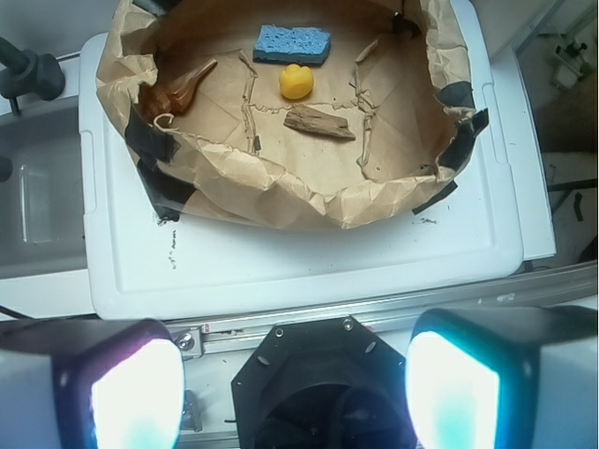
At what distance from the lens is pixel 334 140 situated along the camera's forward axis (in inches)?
11.54

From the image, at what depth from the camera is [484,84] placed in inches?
11.24

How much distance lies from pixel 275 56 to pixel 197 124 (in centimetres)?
10.0

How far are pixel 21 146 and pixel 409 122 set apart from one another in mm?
415

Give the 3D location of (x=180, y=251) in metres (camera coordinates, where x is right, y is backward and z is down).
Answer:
(-0.096, -0.284, 0.021)

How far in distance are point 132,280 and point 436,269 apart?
11.05 inches

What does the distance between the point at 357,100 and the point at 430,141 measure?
7.8 cm

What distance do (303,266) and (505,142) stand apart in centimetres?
22.8

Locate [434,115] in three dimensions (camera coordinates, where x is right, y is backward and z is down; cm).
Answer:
(13.8, -27.7, -10.4)

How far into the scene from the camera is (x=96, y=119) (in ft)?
0.967

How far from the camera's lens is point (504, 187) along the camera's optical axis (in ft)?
0.919

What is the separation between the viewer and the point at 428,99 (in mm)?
280

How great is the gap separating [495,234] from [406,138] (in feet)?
0.400

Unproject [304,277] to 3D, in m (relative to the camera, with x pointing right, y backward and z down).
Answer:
(0.018, -0.279, 0.044)

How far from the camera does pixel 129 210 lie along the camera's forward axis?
288 mm

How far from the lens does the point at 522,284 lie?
10.89 inches

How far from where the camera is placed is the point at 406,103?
0.292m

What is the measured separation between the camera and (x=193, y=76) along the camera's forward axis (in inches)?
11.41
